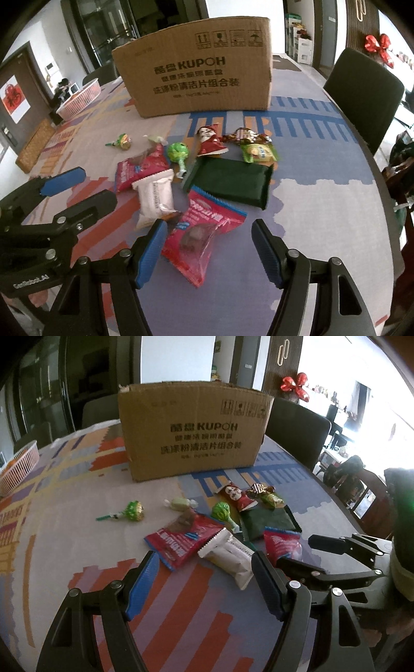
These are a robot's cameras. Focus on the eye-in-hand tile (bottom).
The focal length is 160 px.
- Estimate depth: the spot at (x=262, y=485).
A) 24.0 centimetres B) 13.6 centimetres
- A) 24.0 centimetres
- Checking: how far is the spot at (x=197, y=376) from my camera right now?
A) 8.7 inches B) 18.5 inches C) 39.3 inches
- C) 39.3 inches
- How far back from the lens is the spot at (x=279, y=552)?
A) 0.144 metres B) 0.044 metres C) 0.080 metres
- A) 0.144 metres
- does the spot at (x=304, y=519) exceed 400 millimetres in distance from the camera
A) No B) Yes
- A) No
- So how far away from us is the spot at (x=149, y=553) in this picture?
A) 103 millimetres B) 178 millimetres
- A) 103 millimetres
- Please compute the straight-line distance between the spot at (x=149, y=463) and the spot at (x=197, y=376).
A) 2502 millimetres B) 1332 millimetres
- B) 1332 millimetres
